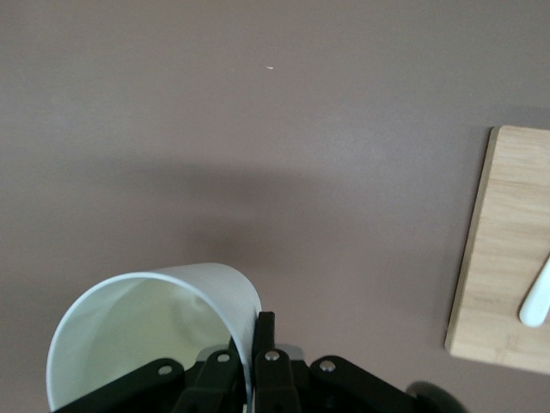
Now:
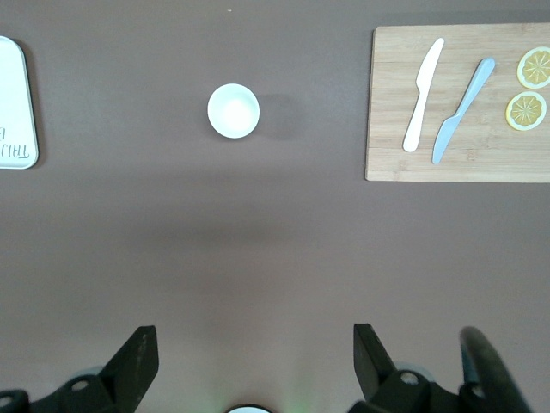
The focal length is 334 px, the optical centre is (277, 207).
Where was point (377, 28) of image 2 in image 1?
[502, 128]
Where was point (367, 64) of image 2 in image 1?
[474, 178]
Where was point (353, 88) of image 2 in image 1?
[446, 210]
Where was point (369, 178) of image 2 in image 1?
[453, 352]
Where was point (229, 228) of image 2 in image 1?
hidden
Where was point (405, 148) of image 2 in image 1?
[522, 318]
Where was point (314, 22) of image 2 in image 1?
[398, 103]
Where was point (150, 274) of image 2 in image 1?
out of view
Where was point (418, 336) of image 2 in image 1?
out of view
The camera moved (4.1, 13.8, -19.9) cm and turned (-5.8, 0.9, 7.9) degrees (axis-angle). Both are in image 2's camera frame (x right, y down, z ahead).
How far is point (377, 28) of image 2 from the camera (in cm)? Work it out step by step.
In image 1: (502, 128)
Lens distortion: small
Without the rotation = (502, 128) rotated by (5.8, -0.9, -7.9) degrees = (486, 61)
Parallax in x = 486 - 377 = 109 px
Pixels from centre = 486 - 277 = 209 px
Depth = (focal length * move right - pixels from centre * move ahead) / parallax = (334 * 4.1 - 209 * (-19.9)) / 109 = (1369.4 - (-4159.1)) / 109 = 5528.5 / 109 = 50.7 cm
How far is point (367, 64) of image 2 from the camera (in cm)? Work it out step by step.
In image 1: (474, 178)
Lens distortion: small
Without the rotation = (474, 178) rotated by (5.8, -0.9, -7.9) degrees = (462, 117)
Parallax in x = 462 - 367 = 95 px
Pixels from centre = 462 - 277 = 185 px
Depth = (focal length * move right - pixels from centre * move ahead) / parallax = (334 * 4.1 - 185 * (-19.9)) / 95 = (1369.4 - (-3681.5)) / 95 = 5050.9 / 95 = 53.2 cm
